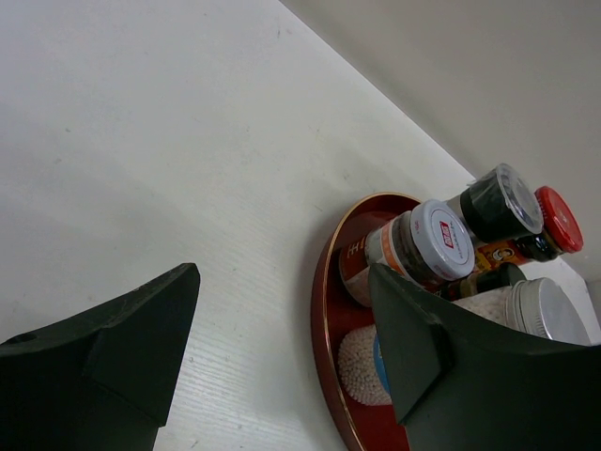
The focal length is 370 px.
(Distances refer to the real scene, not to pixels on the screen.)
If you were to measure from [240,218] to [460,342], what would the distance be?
23.1 centimetres

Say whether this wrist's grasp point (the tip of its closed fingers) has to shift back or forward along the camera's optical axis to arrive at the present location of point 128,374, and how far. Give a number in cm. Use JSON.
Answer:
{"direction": "back", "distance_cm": 5.9}

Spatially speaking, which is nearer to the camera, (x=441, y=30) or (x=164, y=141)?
(x=164, y=141)

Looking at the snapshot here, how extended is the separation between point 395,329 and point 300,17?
488 millimetres

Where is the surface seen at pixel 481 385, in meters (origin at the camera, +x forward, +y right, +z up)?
(0.061, 0.032, -0.026)

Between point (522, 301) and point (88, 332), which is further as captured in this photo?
point (522, 301)

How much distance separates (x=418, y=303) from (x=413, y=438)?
36mm

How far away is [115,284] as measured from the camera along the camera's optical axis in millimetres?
212

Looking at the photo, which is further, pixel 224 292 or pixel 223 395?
pixel 224 292

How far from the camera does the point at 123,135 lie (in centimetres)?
25.4

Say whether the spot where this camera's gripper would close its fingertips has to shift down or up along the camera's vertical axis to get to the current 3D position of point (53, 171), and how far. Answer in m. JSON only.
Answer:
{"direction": "up", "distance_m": 0.052}

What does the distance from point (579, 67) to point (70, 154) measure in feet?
1.934

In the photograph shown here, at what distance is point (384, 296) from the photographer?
0.409ft

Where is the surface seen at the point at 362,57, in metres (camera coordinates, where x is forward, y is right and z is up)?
(0.529, 0.101, 0.251)

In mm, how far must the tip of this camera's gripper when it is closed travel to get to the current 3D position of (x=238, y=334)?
114

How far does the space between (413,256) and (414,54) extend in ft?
1.230

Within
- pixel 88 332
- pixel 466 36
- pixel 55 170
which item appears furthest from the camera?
pixel 466 36

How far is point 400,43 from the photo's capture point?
0.502 metres

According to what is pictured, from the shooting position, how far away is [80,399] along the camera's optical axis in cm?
7.0

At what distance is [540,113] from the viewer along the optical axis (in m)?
0.532

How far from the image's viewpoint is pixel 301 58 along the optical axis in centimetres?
43.8

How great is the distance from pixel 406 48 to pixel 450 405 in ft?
1.752

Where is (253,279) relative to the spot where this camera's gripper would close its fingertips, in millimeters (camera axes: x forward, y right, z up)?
(121, -25, -19)

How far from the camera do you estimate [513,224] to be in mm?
275

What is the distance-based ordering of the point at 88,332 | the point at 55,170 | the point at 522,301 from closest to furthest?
the point at 88,332 < the point at 522,301 < the point at 55,170

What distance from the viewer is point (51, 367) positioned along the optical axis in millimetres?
62

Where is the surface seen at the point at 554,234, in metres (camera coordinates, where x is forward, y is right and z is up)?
(0.314, 0.226, -0.003)
